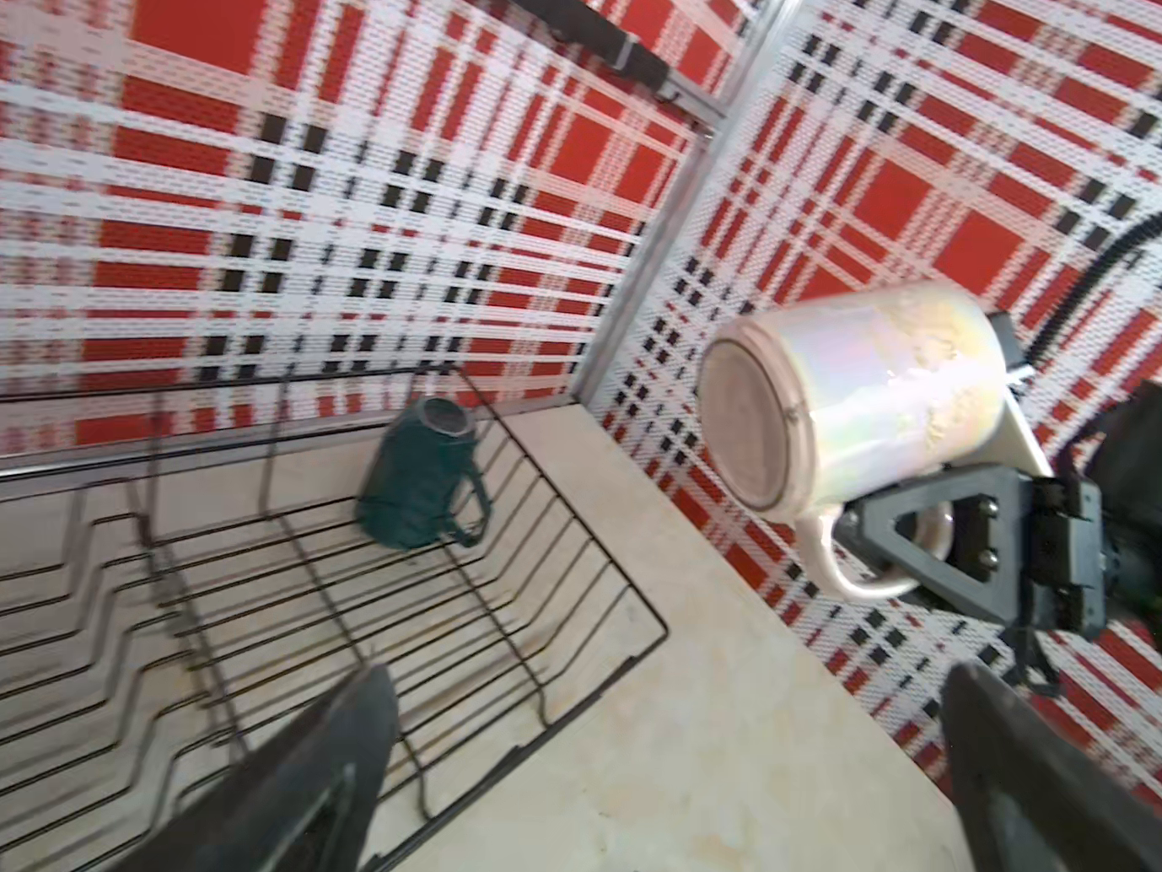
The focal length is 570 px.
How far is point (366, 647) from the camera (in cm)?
44.3
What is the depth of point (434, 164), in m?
0.553
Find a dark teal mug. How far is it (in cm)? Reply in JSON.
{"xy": [421, 469], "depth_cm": 47.2}
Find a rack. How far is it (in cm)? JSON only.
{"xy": [100, 616], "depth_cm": 37.3}
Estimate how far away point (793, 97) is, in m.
0.751
